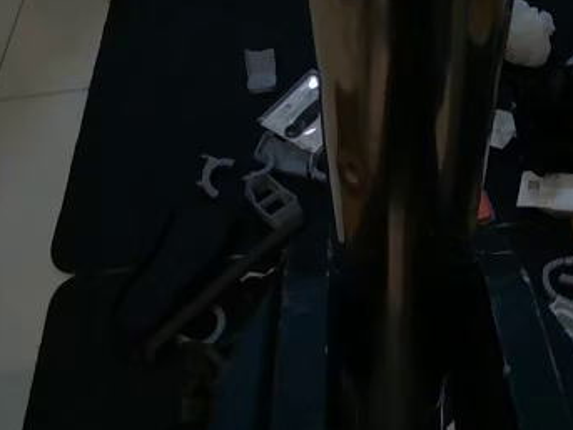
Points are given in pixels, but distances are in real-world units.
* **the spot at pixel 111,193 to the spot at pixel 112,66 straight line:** 25 cm.
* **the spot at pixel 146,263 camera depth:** 82 cm.
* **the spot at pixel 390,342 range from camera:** 9 cm.
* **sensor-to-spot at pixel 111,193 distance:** 91 cm.
